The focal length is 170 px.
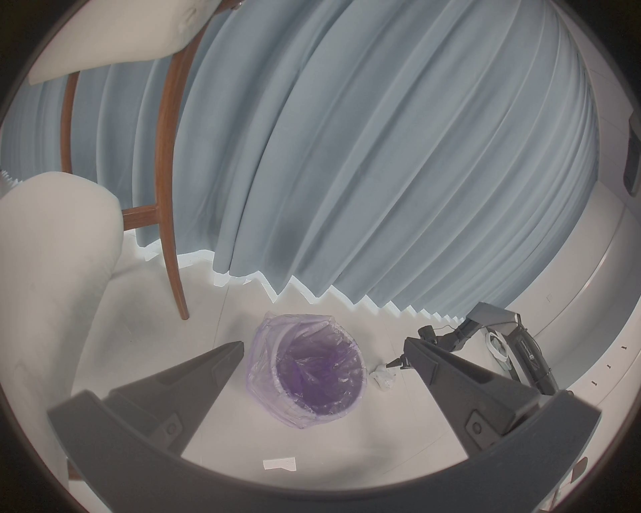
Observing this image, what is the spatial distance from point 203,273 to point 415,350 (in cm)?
72.1

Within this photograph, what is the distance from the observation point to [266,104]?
0.947ft

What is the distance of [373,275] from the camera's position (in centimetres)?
74.9

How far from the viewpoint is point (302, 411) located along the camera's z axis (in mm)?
240

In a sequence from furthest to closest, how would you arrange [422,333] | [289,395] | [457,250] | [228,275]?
1. [457,250]
2. [228,275]
3. [422,333]
4. [289,395]

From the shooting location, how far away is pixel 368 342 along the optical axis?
0.74m

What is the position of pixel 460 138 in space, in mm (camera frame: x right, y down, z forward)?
(487, -413, 422)

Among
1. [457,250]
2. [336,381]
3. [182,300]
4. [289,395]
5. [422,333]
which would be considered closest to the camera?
[289,395]

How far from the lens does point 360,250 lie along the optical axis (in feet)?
2.46

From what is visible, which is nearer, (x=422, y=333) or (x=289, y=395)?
(x=289, y=395)

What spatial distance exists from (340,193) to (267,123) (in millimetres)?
317

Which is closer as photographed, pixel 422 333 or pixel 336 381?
pixel 336 381

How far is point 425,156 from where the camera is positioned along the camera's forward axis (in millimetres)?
409

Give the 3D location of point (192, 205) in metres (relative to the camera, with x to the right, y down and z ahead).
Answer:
(-0.402, -0.162, 0.456)

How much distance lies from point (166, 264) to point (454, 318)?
203.1cm

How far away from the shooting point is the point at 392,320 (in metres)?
0.94

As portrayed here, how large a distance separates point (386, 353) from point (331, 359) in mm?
474

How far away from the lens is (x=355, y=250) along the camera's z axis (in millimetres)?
617

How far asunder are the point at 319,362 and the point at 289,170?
535mm

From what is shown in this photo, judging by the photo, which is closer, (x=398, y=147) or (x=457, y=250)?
(x=398, y=147)

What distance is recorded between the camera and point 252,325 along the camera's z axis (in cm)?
55.8

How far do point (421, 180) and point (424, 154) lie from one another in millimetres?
152

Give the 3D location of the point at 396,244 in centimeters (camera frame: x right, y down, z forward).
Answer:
(30.3, -4.8, 65.9)
